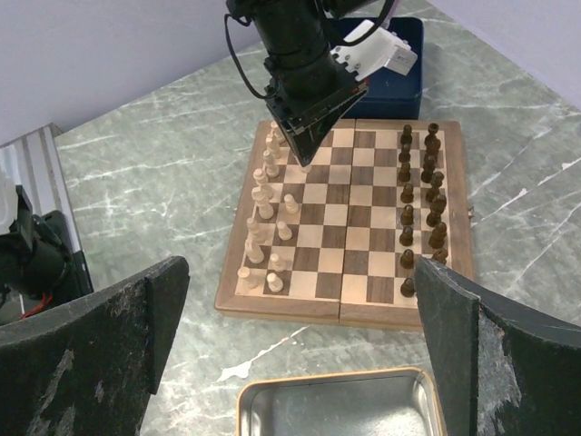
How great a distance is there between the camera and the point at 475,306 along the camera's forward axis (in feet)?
0.294

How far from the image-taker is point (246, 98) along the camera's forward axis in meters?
0.657

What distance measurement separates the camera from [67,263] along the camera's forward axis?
0.529 meters

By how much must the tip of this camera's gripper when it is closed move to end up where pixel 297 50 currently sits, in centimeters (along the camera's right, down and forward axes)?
(0.2, -16.7, 20.0)

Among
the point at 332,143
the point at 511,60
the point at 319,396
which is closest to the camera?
the point at 319,396

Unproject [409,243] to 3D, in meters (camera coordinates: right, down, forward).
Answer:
(0.138, 0.030, 0.447)

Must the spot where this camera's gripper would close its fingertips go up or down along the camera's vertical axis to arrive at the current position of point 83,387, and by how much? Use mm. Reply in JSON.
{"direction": "down", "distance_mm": 18}

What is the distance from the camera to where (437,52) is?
2.097ft

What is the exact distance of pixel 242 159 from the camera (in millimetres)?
591

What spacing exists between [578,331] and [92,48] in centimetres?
73.3

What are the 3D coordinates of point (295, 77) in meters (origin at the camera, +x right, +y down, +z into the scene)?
(0.005, -0.133, 0.372)

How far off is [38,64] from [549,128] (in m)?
0.761

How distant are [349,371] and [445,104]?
411 millimetres

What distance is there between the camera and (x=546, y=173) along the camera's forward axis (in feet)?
1.614

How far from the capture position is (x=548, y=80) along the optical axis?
1.843ft

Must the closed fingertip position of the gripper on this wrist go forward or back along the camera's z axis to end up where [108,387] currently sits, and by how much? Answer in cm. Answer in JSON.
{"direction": "back", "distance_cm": 5.4}

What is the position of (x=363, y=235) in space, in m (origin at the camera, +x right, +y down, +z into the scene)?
(0.087, 0.021, 0.465)

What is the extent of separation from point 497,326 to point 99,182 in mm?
638

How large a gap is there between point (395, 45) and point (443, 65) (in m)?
0.291

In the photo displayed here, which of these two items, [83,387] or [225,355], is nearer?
[83,387]

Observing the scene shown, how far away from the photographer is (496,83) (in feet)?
1.914

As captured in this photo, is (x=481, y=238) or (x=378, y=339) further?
(x=481, y=238)

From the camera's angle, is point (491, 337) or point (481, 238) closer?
point (491, 337)

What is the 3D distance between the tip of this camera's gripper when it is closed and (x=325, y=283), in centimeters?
30.1

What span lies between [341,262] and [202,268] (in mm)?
180

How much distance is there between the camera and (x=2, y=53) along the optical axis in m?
0.589

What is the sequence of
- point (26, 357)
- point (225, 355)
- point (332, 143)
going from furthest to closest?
point (332, 143), point (225, 355), point (26, 357)
